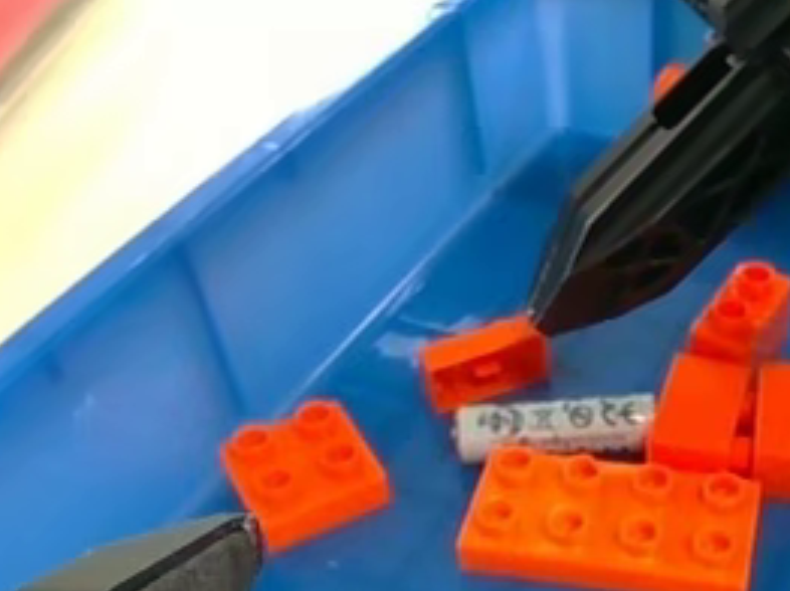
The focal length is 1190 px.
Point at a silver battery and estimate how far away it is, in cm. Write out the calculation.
Position in the image: (580, 423)
Endpoints: (453, 434), (649, 422)
Size in the image = sqrt((649 - 453)^2 + (434 - 422)^2) = 196 px
True size ≈ 4.3 cm
Distance = focal length * true size / size in the image = 1190 * 4.3 / 196 = 26.1 cm
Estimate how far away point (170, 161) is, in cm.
38.6
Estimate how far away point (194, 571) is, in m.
0.089
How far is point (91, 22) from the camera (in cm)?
46.9
